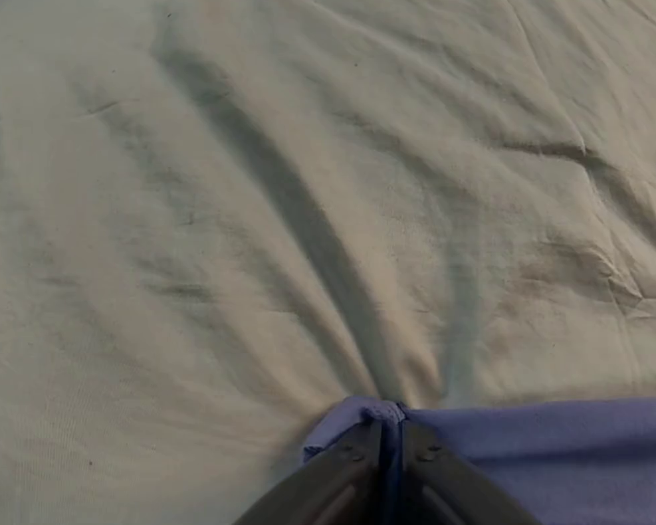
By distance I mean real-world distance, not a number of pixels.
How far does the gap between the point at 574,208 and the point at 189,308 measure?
0.158m

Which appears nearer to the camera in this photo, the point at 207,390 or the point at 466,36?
the point at 207,390

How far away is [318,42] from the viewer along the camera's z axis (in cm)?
16.2

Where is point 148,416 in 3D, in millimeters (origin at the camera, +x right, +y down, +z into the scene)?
(-71, 57, 128)

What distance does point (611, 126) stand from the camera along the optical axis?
0.446 ft

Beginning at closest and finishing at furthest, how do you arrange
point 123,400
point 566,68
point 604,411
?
point 604,411, point 123,400, point 566,68

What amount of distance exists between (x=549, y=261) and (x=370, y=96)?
0.323ft

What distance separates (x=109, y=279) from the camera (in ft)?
0.416

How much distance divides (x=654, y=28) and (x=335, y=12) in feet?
0.921

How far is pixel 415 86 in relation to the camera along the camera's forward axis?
14.6 centimetres

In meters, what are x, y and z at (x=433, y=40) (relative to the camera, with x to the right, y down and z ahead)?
(0.048, -0.111, 0.162)

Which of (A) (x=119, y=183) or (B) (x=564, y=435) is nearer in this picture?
(B) (x=564, y=435)

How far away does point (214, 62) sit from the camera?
16.0 cm

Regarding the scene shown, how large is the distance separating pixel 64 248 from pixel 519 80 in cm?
20.9

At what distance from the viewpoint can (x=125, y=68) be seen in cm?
16.8

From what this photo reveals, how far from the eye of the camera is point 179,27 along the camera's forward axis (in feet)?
0.595

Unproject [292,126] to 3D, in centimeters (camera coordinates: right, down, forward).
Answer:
(-1.5, -5.1, 13.8)

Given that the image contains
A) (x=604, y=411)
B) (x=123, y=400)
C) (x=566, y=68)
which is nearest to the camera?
(x=604, y=411)

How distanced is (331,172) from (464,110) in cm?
6.3

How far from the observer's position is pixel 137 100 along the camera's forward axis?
0.503ft

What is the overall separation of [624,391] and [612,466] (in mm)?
33

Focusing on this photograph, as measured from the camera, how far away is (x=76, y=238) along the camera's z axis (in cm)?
12.8

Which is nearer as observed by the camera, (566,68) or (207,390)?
(207,390)
